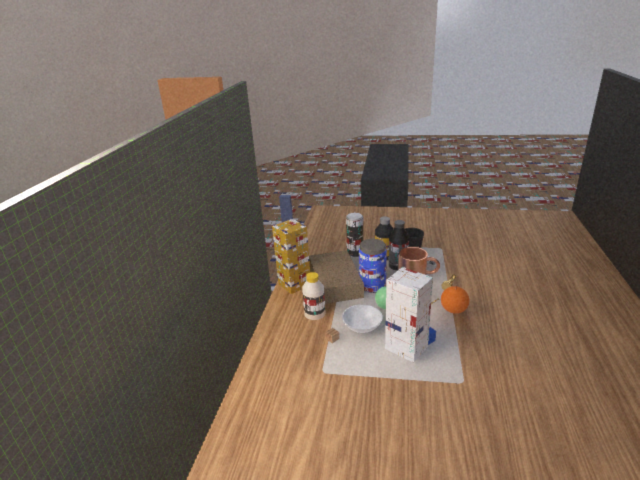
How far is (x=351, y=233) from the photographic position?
1399 mm

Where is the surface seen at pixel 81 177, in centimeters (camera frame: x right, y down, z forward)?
(-43.0, -11.3, 82.0)

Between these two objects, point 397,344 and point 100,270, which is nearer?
point 100,270

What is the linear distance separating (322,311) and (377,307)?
0.150 meters

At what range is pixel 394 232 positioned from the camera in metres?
1.317

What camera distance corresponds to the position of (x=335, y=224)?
1.657 meters

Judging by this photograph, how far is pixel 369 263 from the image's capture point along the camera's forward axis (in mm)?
1213

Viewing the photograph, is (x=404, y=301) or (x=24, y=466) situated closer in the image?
(x=24, y=466)

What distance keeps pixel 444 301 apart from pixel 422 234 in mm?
297

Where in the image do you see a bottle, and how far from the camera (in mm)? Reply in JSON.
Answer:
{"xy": [397, 243], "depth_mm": 1315}

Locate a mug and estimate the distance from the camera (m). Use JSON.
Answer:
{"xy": [416, 264], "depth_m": 1.259}

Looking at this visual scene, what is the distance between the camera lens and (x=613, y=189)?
134.2cm

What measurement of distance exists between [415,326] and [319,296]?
0.889ft

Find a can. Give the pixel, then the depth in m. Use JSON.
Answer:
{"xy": [354, 233], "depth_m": 1.396}

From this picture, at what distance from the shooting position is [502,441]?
2.710 ft

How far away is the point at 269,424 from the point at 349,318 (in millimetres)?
353

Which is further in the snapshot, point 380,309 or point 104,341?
point 380,309

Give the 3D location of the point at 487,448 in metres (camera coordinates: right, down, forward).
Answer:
(0.300, 0.374, 0.815)

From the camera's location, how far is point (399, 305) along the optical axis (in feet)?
3.192

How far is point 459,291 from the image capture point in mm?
1137
